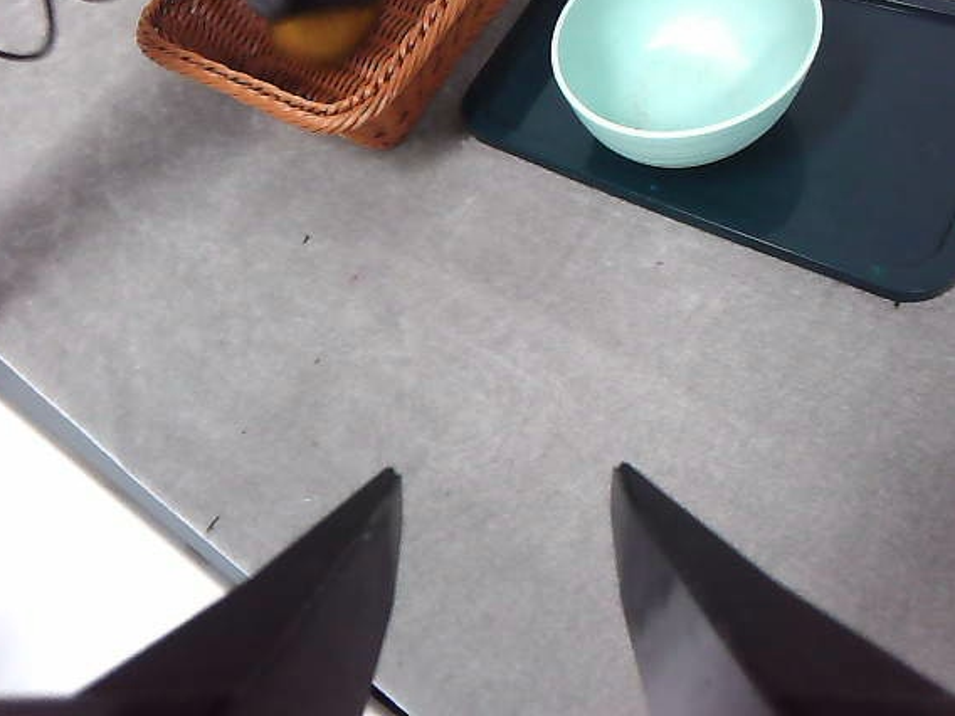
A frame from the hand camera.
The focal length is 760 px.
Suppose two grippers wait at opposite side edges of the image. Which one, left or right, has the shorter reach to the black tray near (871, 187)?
Right.
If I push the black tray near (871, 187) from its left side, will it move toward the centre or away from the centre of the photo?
Away from the centre.
